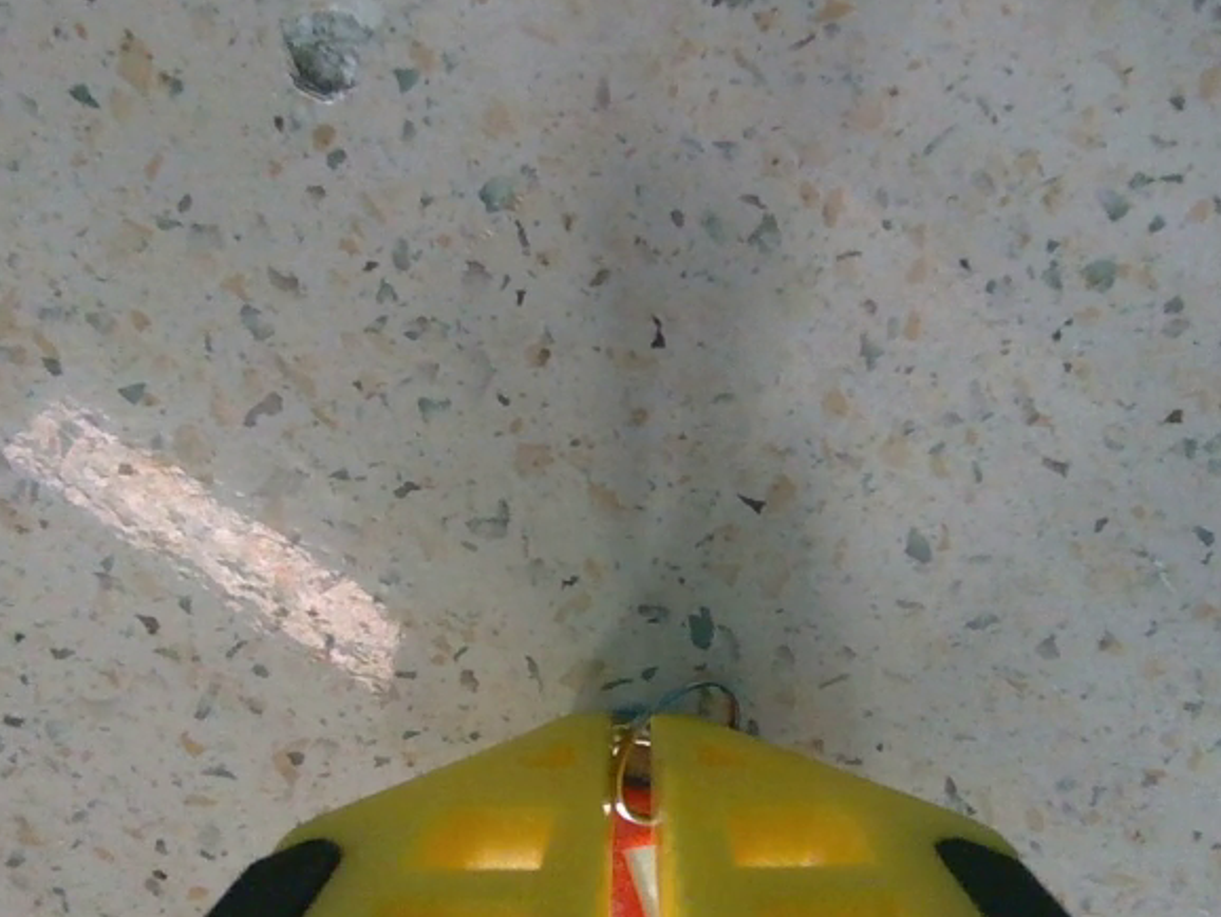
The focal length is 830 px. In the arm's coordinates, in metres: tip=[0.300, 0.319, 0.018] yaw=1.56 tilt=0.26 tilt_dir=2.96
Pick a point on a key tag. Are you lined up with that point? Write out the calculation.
Key tag: pixel (628, 888)
Spot straight below the gripper: (629, 727)
Gap right in the image: about 0.000 m
Gap up in the image: about -0.020 m
Image right, in the arm's axes = (cos(yaw), sin(yaw)) = (cos(1.56), sin(1.56)) = (0.011, 1.000)
Image up, in the arm's axes = (-sin(yaw), cos(yaw)) = (-1.000, 0.011)
Move = gap right * image right + gap up * image up = 0.000 * (0.011, 1.000) + (-0.020) * (-1.000, 0.011) = (0.020, 0.000) m
Target = tip + move = (0.300, 0.319) + (0.020, 0.000) = (0.320, 0.319) m
Distance to move = sqrt(0.020^2 + 0.000^2) = 0.02000 m
Lined up (within 0.02 m)? 0.02000 >= 0.02, so no
